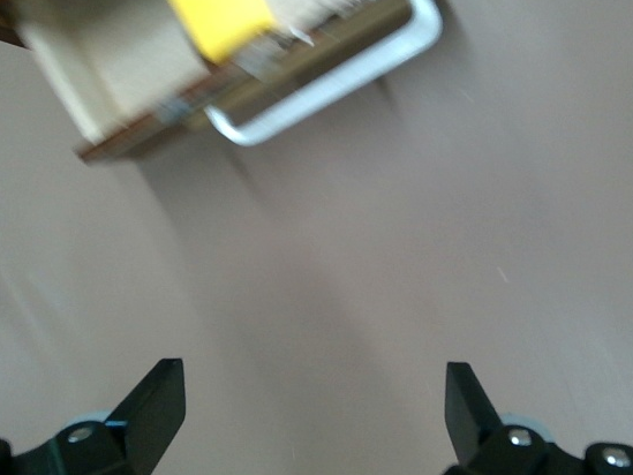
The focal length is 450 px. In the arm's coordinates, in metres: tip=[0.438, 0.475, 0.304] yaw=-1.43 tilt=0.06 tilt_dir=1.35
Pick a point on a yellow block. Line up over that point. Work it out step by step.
Yellow block: pixel (216, 0)
Where the gripper would land: (352, 239)
Error right in the image ≈ -0.079 m
Error up in the image ≈ 0.184 m
Image right, in the arm's axes = (cos(yaw), sin(yaw)) = (cos(-1.43), sin(-1.43)) = (0.140, -0.990)
Image up, in the arm's axes = (-sin(yaw), cos(yaw)) = (0.990, 0.140)
Move = error right × image right + error up × image up = -0.079 × (0.140, -0.990) + 0.184 × (0.990, 0.140) = (0.171, 0.104) m
Target = tip + move = (0.438, 0.475) + (0.171, 0.104) = (0.609, 0.579) m
Length of the move = √(0.171² + 0.104²) = 0.200 m
Lined up before the move (within 0.02 m)? 0.200 ≥ 0.02, so no
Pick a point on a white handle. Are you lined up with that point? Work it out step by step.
White handle: pixel (419, 35)
Where the gripper would land: (352, 239)
Error right in the image ≈ 0.054 m
Error up in the image ≈ 0.166 m
Image right, in the arm's axes = (cos(yaw), sin(yaw)) = (cos(-1.43), sin(-1.43)) = (0.140, -0.990)
Image up, in the arm's axes = (-sin(yaw), cos(yaw)) = (0.990, 0.140)
Move = error right × image right + error up × image up = 0.054 × (0.140, -0.990) + 0.166 × (0.990, 0.140) = (0.172, -0.030) m
Target = tip + move = (0.438, 0.475) + (0.172, -0.030) = (0.610, 0.445) m
Length of the move = √(0.172² + (-0.030)²) = 0.175 m
Lined up (within 0.02 m)? 0.175 ≥ 0.02, so no
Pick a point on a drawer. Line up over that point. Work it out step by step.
Drawer: pixel (117, 55)
Where the gripper would land: (352, 239)
Error right in the image ≈ -0.176 m
Error up in the image ≈ 0.163 m
Image right, in the arm's axes = (cos(yaw), sin(yaw)) = (cos(-1.43), sin(-1.43)) = (0.140, -0.990)
Image up, in the arm's axes = (-sin(yaw), cos(yaw)) = (0.990, 0.140)
Move = error right × image right + error up × image up = -0.176 × (0.140, -0.990) + 0.163 × (0.990, 0.140) = (0.137, 0.197) m
Target = tip + move = (0.438, 0.475) + (0.137, 0.197) = (0.575, 0.672) m
Length of the move = √(0.137² + 0.197²) = 0.240 m
Lined up before the move (within 0.02 m)? 0.240 ≥ 0.02, so no
